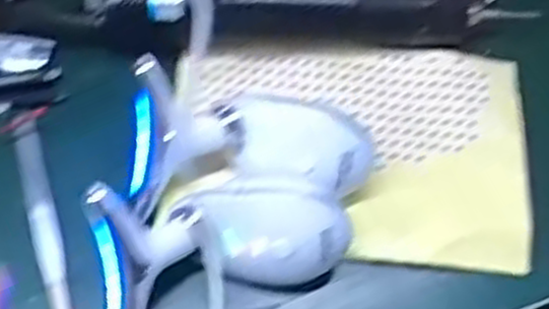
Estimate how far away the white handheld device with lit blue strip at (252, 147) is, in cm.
38.3
